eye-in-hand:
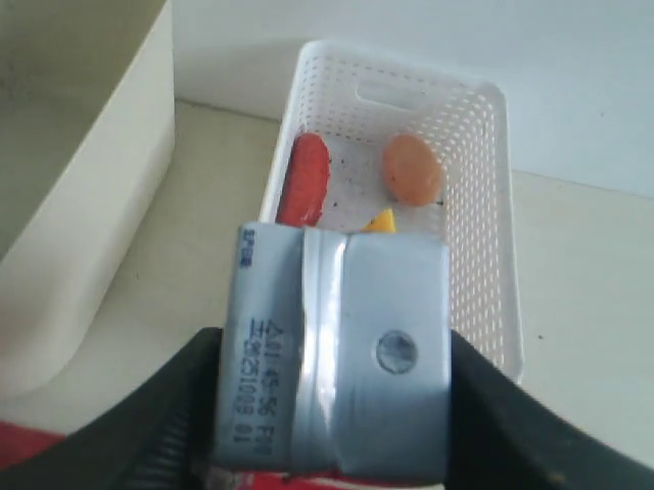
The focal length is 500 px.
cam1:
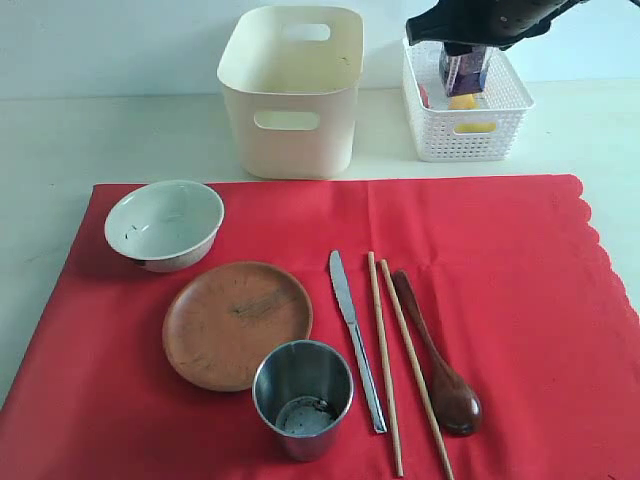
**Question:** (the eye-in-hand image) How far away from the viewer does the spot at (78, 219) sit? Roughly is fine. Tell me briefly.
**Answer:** Roughly 23 cm from the viewpoint.

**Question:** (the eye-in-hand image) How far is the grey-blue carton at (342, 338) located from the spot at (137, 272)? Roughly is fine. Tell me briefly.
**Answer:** Approximately 28 cm.

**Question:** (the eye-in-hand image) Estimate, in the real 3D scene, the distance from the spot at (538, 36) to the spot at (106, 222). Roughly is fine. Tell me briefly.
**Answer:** Looks like 28 cm.

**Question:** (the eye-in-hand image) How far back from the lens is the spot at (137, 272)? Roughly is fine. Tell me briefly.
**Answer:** Roughly 34 cm.

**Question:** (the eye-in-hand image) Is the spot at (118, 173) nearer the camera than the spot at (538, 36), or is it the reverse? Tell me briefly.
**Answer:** The spot at (118, 173) sits closer.

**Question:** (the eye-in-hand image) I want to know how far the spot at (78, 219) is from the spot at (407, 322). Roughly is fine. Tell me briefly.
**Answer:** Around 19 cm, point to point.

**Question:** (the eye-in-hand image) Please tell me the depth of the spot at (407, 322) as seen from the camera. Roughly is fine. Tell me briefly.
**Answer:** Maybe 9 cm.

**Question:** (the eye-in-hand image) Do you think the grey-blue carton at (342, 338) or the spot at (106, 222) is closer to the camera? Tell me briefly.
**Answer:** The grey-blue carton at (342, 338) is nearer the lens.

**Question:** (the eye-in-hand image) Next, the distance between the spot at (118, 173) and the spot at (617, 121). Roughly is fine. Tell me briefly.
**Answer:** roughly 34 cm

